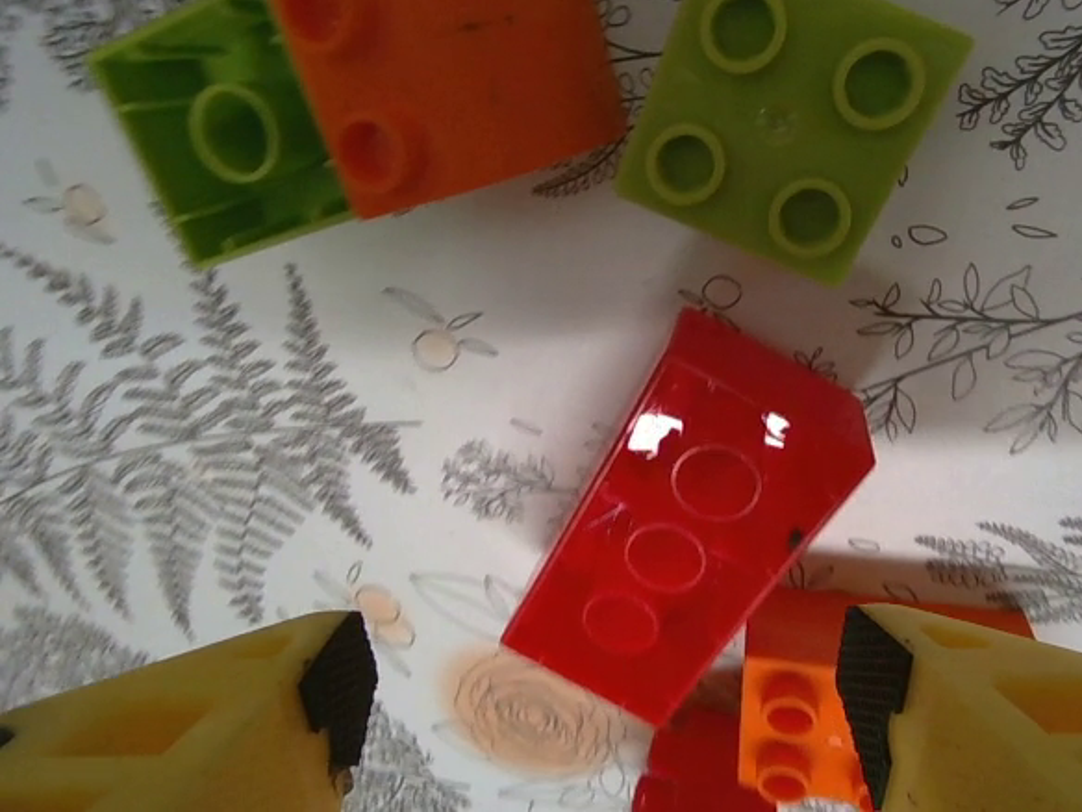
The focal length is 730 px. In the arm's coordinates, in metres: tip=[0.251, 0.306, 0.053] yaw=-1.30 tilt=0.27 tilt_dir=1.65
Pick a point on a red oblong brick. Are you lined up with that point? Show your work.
Red oblong brick: at (690, 512)
Where the gripper would land: (637, 555)
Gap right in the image: about 0.007 m
Gap up in the image: about 0.008 m
Image right, in the arm's axes = (cos(yaw), sin(yaw)) = (cos(-1.30), sin(-1.30)) = (0.267, -0.964)
Image up, in the arm's axes = (-sin(yaw), cos(yaw)) = (0.964, 0.267)
Move = gap right * image right + gap up * image up = 0.007 * (0.267, -0.964) + 0.008 * (0.964, 0.267) = (0.010, -0.005) m
Goal = tip + move = (0.251, 0.306) + (0.010, -0.005) = (0.261, 0.301) m
Distance to move = sqrt(0.010^2 + (-0.005)^2) = 0.011 m
Lined up (within 0.02 m)? 0.011 < 0.02, so yes
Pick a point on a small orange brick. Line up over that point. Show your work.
Small orange brick: at (795, 738)
Where the gripper would land: (637, 555)
Gap right in the image: about 0.027 m
Gap up in the image: about -0.034 m
Image right, in the arm's axes = (cos(yaw), sin(yaw)) = (cos(-1.30), sin(-1.30)) = (0.267, -0.964)
Image up, in the arm's axes = (-sin(yaw), cos(yaw)) = (0.964, 0.267)
Move = gap right * image right + gap up * image up = 0.027 * (0.267, -0.964) + (-0.034) * (0.964, 0.267) = (-0.026, -0.035) m
Goal = tip + move = (0.251, 0.306) + (-0.026, -0.035) = (0.225, 0.271) m
Distance to move = sqrt((-0.026)^2 + (-0.035)^2) = 0.044 m
Already lined up (within 0.02 m)? 0.044 >= 0.02, so no
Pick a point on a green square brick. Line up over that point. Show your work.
Green square brick: at (795, 104)
Where the gripper would land: (637, 555)
Gap right in the image: about 0.018 m
Gap up in the image: about 0.065 m
Image right, in the arm's axes = (cos(yaw), sin(yaw)) = (cos(-1.30), sin(-1.30)) = (0.267, -0.964)
Image up, in the arm's axes = (-sin(yaw), cos(yaw)) = (0.964, 0.267)
Move = gap right * image right + gap up * image up = 0.018 * (0.267, -0.964) + 0.065 * (0.964, 0.267) = (0.067, 0.000) m
Goal = tip + move = (0.251, 0.306) + (0.067, 0.000) = (0.318, 0.306) m
Distance to move = sqrt(0.067^2 + 0.000^2) = 0.067 m
Already lined up (within 0.02 m)? 0.067 >= 0.02, so no
